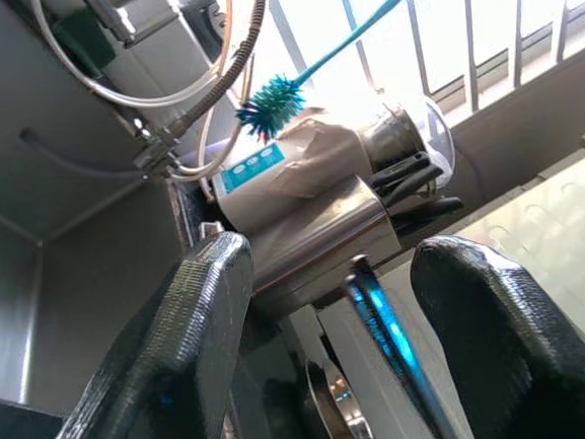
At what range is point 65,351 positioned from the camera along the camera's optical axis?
1.563 ft

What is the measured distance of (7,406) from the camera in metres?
0.157

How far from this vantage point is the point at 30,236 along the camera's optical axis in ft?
1.968

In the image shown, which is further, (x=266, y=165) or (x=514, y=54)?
(x=514, y=54)

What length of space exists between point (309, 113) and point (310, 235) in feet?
0.655

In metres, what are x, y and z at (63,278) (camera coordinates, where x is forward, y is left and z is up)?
(0.550, 0.307, -0.079)

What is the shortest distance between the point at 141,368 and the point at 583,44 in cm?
107.2

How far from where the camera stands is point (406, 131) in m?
0.625

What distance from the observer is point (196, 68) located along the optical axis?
1.906 feet

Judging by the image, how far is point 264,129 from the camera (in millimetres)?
519

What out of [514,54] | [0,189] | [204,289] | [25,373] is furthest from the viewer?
[514,54]

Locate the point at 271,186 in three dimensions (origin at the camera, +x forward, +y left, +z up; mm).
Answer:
(598, 31, 49)

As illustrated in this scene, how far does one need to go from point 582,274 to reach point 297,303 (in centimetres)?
52.7

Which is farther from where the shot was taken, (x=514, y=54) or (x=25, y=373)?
(x=514, y=54)

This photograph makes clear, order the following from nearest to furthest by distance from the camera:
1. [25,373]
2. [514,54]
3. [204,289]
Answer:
[204,289] < [25,373] < [514,54]

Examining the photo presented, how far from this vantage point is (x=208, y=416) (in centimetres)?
6.7

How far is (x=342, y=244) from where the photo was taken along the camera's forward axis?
1.859 feet

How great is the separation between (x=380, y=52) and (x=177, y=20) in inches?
14.63

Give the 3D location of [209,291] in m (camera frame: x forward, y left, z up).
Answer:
(0.070, 0.014, -0.012)

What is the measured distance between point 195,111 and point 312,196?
0.229 meters

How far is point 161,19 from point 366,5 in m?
0.340

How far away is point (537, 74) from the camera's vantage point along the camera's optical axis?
0.829 metres

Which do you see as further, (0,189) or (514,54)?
(514,54)
